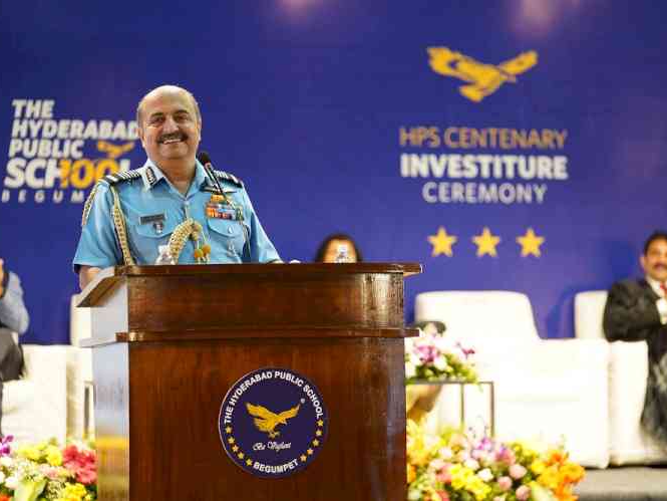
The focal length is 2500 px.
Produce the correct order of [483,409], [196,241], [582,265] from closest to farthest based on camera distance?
[196,241], [483,409], [582,265]

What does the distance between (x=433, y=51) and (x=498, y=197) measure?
0.95 metres

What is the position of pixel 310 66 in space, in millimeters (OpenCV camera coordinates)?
(-134, -1063, 14493)

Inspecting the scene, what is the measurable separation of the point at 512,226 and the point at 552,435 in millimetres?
2508

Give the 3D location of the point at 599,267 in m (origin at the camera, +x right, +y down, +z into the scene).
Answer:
(1.60, 0.10, 15.03)

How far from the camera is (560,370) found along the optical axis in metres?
12.8

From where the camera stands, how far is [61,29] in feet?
45.2

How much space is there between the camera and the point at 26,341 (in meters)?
13.6

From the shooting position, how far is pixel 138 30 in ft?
46.0

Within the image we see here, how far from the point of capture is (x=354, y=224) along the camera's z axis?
47.7 feet

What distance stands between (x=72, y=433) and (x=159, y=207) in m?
7.00

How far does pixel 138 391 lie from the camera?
14.2 feet

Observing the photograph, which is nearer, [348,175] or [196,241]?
[196,241]

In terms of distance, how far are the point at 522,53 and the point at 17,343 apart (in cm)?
414

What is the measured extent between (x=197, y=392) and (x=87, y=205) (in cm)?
136

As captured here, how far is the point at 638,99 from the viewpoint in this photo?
1525cm

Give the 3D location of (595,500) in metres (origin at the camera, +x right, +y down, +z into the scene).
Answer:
(1.08, 1.03, 10.31)

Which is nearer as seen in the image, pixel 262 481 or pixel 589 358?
pixel 262 481

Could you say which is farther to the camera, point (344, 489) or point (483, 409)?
point (483, 409)

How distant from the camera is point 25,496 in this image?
7.03 meters

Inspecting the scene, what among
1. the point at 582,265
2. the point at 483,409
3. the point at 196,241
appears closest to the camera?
the point at 196,241

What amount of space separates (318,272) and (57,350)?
25.9ft

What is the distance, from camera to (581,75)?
1511 centimetres
